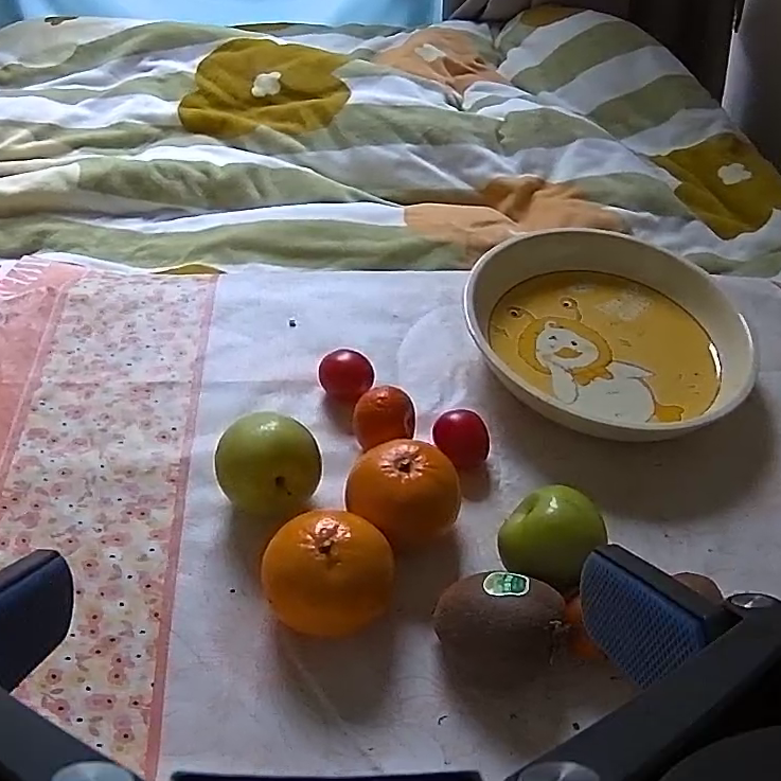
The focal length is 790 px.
I'd like to know the width of the large orange at (329, 566). 6.0 cm
How much distance separates the camera from the bowl at (611, 336)? 51.4 cm
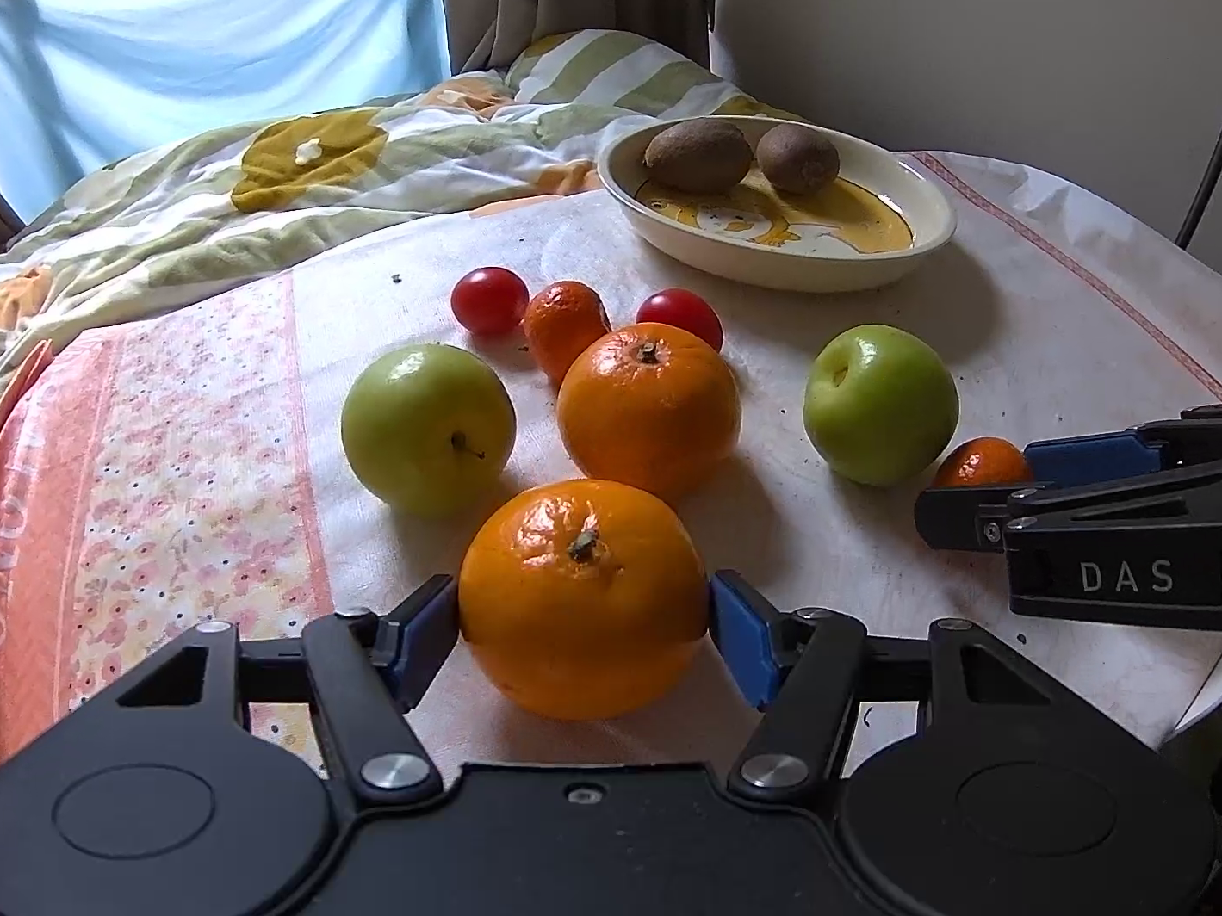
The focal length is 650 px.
How much distance separates the camera from the large orange at (583, 583)? 12.8 cm
